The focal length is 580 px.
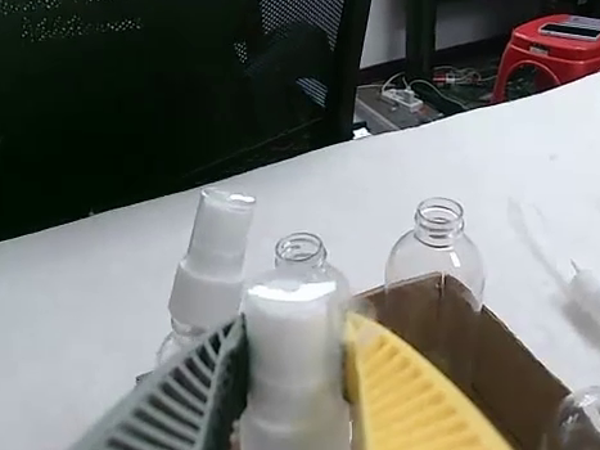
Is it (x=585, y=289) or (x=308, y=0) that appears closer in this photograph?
(x=585, y=289)

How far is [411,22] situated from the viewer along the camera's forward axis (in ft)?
6.49

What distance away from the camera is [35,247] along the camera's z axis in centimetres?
40.0

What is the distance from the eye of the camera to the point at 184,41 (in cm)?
49.8

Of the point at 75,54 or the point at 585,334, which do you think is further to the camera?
the point at 75,54

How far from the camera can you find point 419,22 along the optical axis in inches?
77.43

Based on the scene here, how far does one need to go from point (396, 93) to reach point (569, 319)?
1840 mm

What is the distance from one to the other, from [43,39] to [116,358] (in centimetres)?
27.2

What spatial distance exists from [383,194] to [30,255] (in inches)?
9.76

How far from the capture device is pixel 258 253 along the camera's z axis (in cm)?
38.2

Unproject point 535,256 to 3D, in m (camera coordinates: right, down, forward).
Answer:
(0.149, 0.020, 0.373)

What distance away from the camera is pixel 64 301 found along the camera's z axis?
0.36m

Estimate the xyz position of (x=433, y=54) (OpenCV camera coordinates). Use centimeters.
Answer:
(47.3, -60.3, 206.2)

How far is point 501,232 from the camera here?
392 millimetres

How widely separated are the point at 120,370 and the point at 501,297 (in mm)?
222

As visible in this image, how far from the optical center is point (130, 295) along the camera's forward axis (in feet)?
1.20

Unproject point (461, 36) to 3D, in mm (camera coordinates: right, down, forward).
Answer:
(622, -724, 2240)

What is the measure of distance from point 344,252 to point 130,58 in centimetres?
26.0

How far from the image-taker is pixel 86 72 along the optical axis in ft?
1.60

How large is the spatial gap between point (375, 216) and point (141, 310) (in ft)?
0.55
